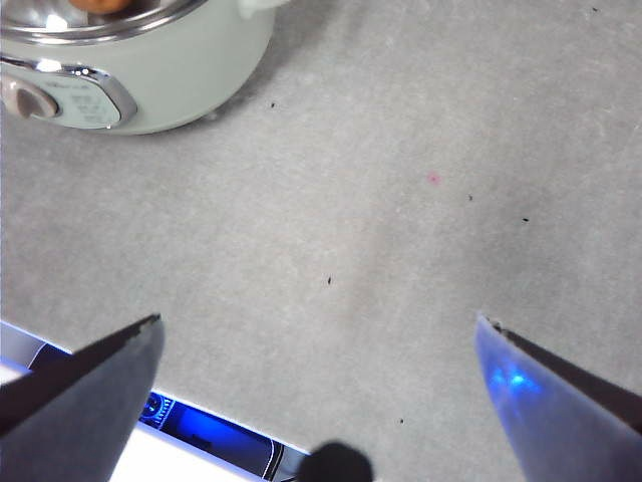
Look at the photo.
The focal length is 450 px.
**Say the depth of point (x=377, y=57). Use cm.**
43.3 centimeters.

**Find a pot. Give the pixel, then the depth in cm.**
(x=141, y=70), 29.3 centimeters

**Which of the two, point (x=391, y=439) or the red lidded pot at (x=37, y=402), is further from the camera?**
I can't tell, because I don't see any red lidded pot.

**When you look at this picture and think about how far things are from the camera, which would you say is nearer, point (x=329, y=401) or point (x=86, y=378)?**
Point (x=86, y=378).

